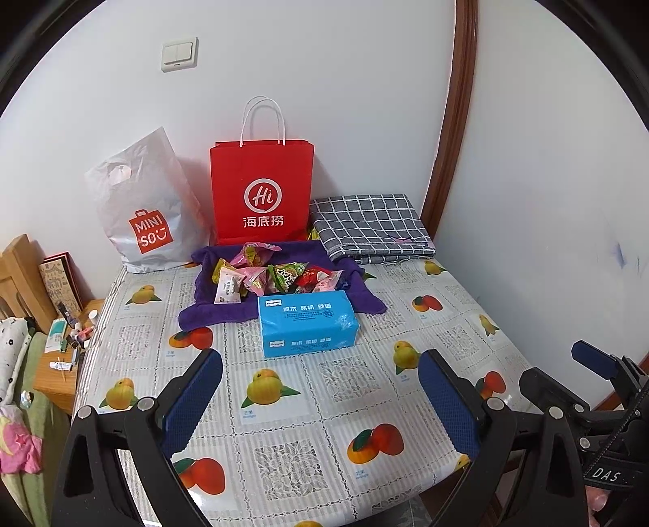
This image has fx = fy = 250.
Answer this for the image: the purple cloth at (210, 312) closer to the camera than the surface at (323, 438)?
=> no
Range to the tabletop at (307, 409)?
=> 0.321 m
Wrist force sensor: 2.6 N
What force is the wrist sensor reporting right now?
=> The wrist sensor is reporting a force of 2.6 N.
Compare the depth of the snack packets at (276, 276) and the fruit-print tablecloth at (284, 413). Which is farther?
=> the snack packets
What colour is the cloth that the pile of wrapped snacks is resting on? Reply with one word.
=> Purple
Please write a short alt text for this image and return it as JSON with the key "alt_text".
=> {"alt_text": "Corner table with a patterned cover, two shopping bags, wrapped snacks, a box and folded fabric, seen between black gripper arms."}
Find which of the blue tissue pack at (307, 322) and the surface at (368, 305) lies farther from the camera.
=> the surface at (368, 305)
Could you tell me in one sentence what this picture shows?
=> A table in the corner of a white-walled room holds shopping bags, a folded checked cloth, a blue box and a pile of wrapped snacks, with black gripper arms reaching in from the bottom corners.
